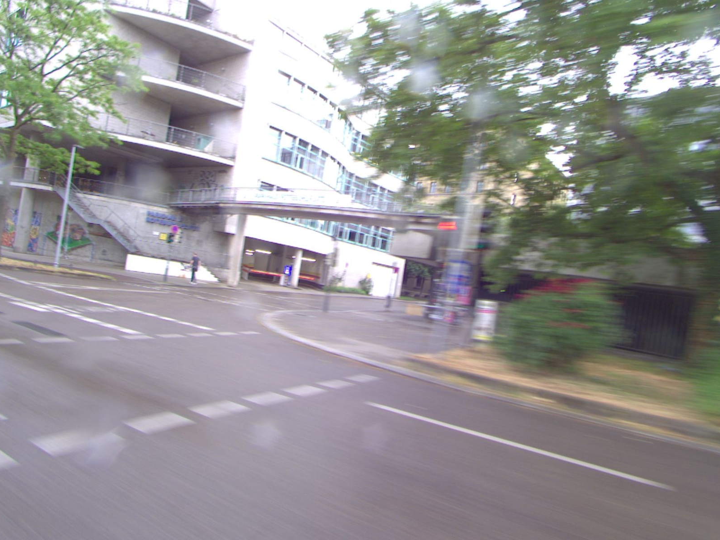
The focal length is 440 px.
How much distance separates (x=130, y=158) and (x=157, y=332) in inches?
1248

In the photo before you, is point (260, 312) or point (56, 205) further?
point (56, 205)

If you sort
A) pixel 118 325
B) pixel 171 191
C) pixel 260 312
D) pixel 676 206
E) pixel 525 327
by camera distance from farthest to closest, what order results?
pixel 171 191, pixel 260 312, pixel 676 206, pixel 118 325, pixel 525 327

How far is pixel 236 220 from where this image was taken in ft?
110

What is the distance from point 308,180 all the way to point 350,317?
69.4 ft

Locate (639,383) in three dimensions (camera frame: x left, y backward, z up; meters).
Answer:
(-5.57, -8.81, -2.18)

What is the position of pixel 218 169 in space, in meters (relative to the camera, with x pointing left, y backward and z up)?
(10.94, -34.44, 7.44)

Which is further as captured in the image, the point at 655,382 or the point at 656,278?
the point at 656,278

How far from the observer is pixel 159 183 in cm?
3946

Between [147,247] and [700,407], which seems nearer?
[700,407]

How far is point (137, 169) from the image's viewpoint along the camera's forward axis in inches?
1598

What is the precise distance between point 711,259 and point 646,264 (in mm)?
6795

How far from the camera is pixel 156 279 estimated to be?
26388 millimetres

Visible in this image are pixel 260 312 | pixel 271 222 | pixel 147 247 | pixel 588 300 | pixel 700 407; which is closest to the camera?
pixel 700 407

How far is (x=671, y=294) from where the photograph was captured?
1970cm

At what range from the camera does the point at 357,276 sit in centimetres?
4808

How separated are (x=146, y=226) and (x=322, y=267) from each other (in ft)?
58.1

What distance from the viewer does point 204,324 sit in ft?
36.2

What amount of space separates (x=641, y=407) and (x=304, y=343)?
20.7 ft

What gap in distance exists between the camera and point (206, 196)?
115ft

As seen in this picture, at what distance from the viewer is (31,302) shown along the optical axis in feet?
36.3

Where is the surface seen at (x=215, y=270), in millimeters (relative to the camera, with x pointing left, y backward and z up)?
(10736, -32971, -17)

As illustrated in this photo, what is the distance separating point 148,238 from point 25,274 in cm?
1401
